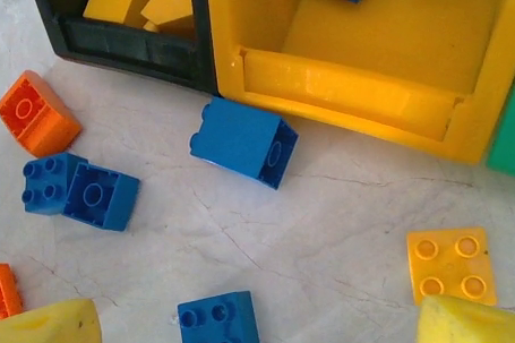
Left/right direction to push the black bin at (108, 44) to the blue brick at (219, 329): right.
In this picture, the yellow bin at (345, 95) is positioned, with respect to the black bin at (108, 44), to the right.
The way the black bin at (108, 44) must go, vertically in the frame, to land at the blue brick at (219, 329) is down.
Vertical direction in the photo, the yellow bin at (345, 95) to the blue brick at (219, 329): down.
